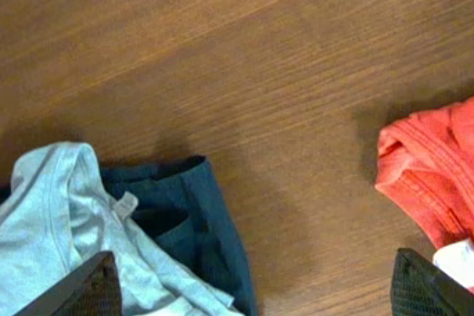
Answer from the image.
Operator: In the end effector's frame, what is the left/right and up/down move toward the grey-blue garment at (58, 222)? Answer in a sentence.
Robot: Shift 15.5 cm left and 15.8 cm down.
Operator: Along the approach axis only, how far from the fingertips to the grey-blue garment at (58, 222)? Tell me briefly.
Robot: 20.6 cm ahead.
